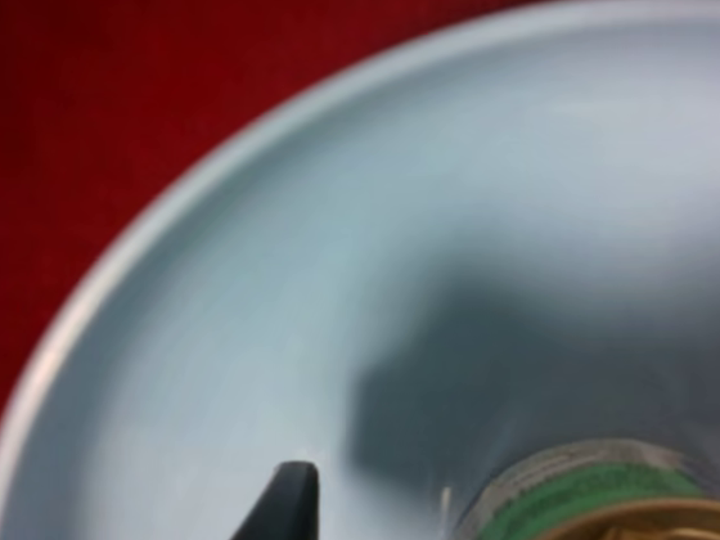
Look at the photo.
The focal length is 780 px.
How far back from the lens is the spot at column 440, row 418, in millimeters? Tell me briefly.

The distance from the camera to the spot at column 440, row 418 is 141 mm.

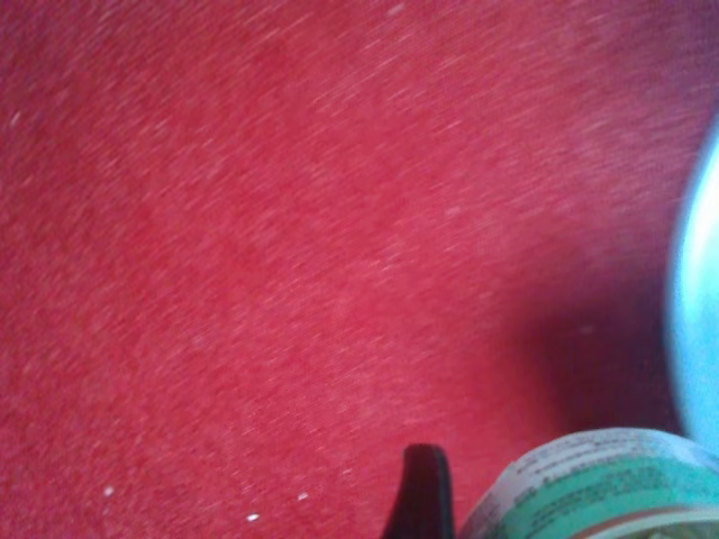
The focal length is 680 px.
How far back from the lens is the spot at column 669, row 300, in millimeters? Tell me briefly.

The distance from the camera to the spot at column 669, row 300 is 175 mm.

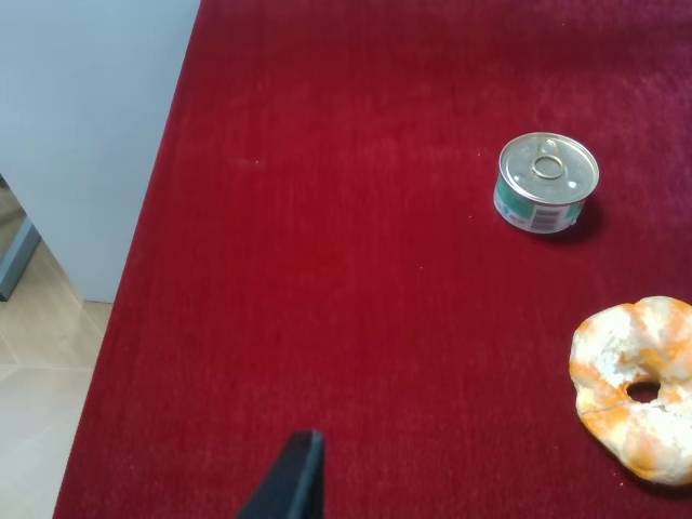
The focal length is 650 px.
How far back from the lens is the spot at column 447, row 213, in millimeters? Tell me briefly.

The distance from the camera to the spot at column 447, row 213 is 462 mm.

